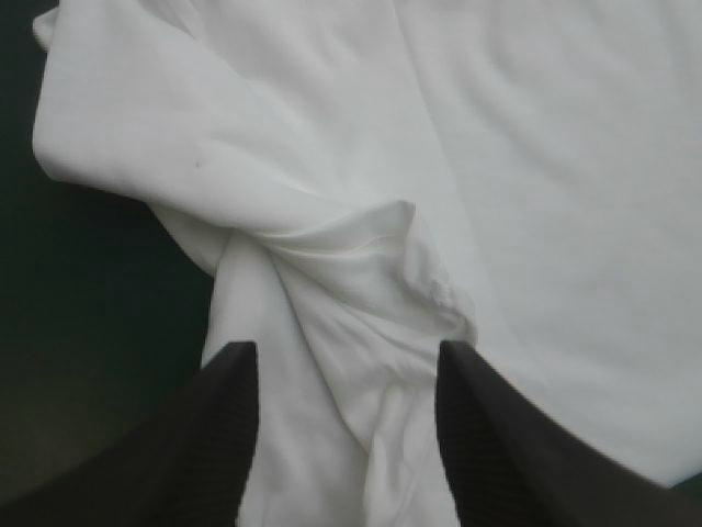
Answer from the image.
<question>Which is more close to camera, pixel x=643, y=26 or pixel x=184, y=288?</question>
<answer>pixel x=184, y=288</answer>
<question>Estimate depth: the sleeve at pixel x=361, y=275. [meters] No need to be exact. Just the number.</question>
<answer>0.21</answer>
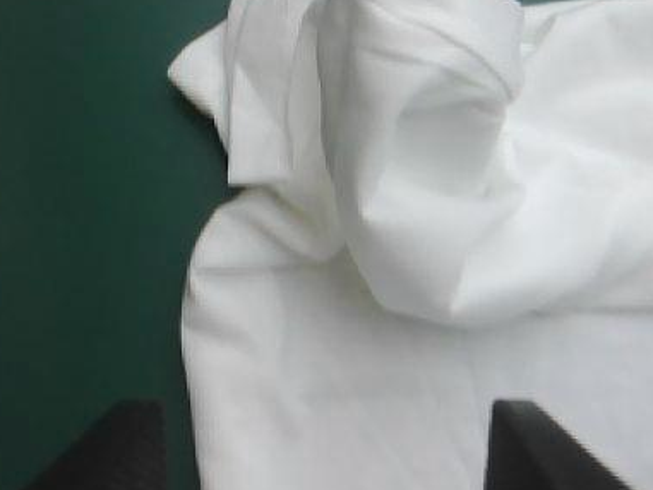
<question>Which is more close to camera, pixel x=155, y=100 or pixel x=360, y=235?</question>
<answer>pixel x=360, y=235</answer>
<question>Estimate depth: pixel x=593, y=305. [meters] No need to be exact. Just the number.</question>
<answer>0.31</answer>
